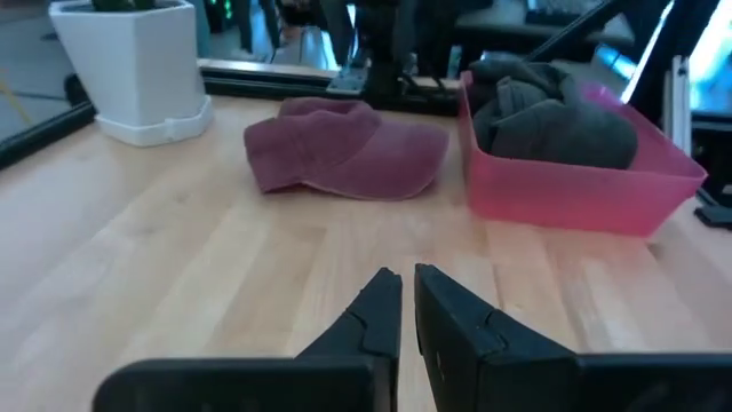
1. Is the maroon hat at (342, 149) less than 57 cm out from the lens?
yes
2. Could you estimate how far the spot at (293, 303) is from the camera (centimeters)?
About 26.2 cm from the camera.
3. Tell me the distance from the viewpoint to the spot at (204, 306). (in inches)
Looks like 10.1 in.
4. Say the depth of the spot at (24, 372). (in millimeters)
213 mm from the camera.
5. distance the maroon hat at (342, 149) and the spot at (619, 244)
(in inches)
Roughly 10.5 in in a straight line.
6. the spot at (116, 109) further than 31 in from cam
no
